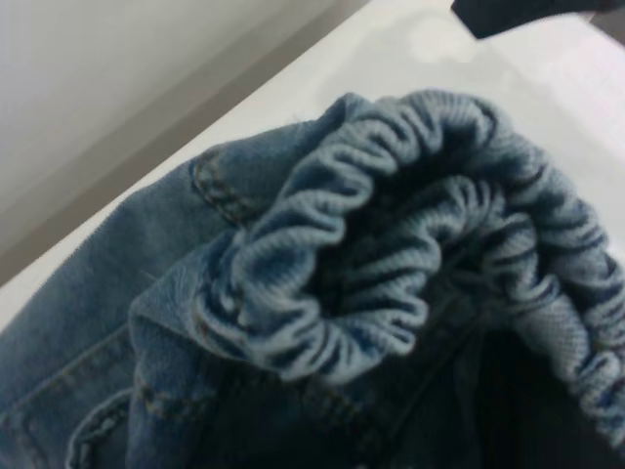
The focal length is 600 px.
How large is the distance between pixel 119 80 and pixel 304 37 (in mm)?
167

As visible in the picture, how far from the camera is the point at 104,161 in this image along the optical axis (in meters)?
0.44

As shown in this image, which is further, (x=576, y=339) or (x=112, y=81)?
(x=112, y=81)

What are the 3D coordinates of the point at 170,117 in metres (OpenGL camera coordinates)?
(-0.114, 0.095, -0.462)

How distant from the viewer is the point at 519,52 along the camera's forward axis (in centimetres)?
48.4

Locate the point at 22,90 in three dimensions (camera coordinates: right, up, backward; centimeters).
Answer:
(-17.1, 8.7, -34.9)

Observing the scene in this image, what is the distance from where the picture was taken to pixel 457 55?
0.47 metres

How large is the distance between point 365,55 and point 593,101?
18.0 centimetres

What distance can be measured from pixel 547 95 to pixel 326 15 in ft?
0.62

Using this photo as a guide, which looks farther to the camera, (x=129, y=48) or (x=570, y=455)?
(x=129, y=48)

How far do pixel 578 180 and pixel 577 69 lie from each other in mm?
108

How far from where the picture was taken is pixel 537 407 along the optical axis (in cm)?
9.3

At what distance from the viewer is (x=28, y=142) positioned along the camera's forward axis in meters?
0.38

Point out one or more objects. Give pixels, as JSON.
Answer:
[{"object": "waistband", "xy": [392, 284]}]

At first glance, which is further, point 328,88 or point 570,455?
point 328,88

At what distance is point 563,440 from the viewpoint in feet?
0.27

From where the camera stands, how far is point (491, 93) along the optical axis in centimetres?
45.9

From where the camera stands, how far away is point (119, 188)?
466 mm
